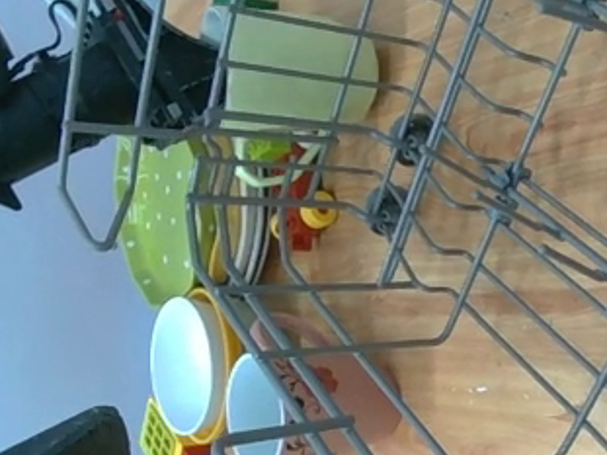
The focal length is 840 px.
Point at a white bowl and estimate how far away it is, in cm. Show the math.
Pixel: (184, 350)
Endpoints: (189, 299), (189, 434)
Apparent size = 434 - 299 = 135 px
Actual size ≈ 10.9 cm
Distance = focal length × actual size / apparent size = 840 × 10.9 / 135 = 67.8 cm
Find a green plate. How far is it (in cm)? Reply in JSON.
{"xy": [155, 245], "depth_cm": 77.6}
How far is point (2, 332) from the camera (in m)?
0.88
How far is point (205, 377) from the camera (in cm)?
65.1
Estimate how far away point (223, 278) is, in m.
0.71
